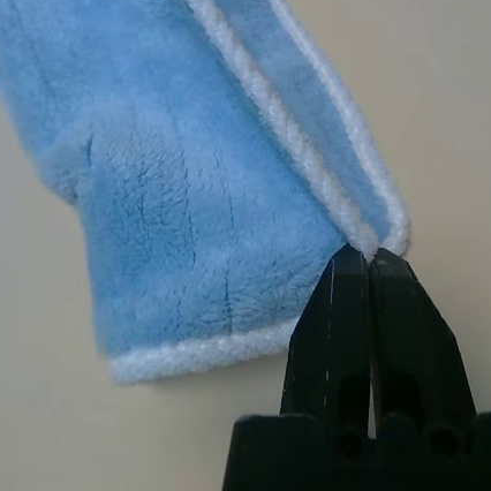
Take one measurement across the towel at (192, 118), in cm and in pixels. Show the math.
Real size: about 10.8 cm
Opposite edges: (43, 179), (328, 64)
Apparent size = sqrt((328 - 43)^2 + (179 - 64)^2) = 307 px
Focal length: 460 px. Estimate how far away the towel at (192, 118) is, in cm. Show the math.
Distance = focal length * real size / apparent size = 460 * 10.8 / 307 = 16.2 cm
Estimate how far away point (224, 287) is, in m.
0.135
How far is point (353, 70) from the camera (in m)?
0.192
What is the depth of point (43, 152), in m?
0.149
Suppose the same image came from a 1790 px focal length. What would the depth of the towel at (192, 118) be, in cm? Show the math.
Distance = focal length * real size / apparent size = 1790 * 10.8 / 307 = 63.0 cm
